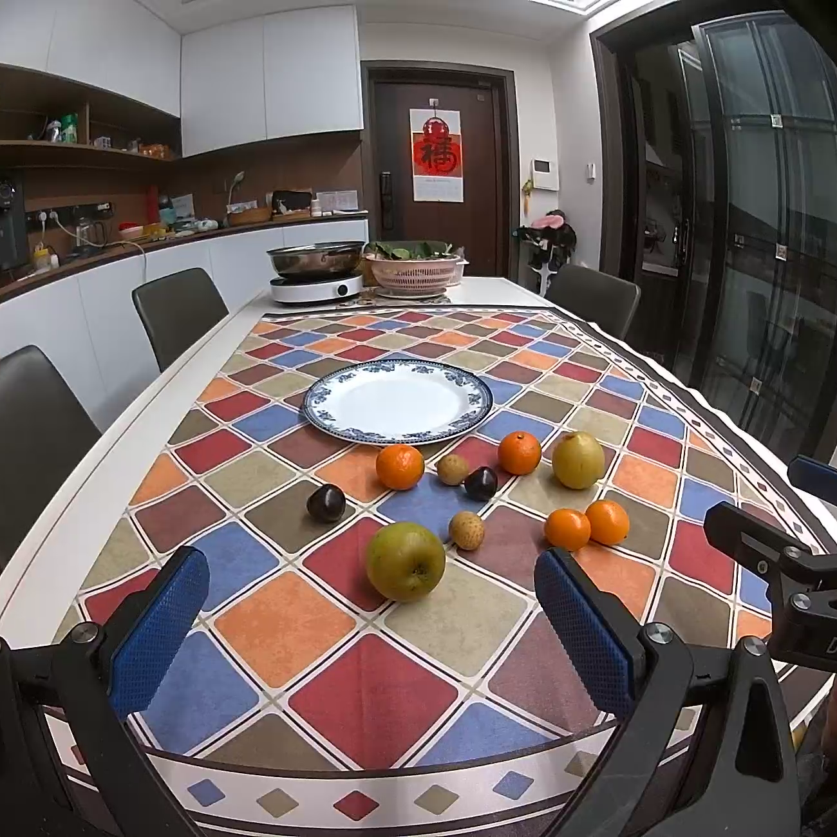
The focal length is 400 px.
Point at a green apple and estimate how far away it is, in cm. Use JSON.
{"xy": [405, 562], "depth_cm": 21.6}
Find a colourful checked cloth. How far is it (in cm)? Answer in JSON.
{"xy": [376, 695], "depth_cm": 18.1}
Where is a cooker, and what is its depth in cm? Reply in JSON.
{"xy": [316, 291], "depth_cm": 92.0}
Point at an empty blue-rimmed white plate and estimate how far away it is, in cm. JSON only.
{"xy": [398, 402], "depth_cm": 46.5}
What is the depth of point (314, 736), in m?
0.159
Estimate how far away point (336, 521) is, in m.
0.302
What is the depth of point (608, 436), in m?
0.387
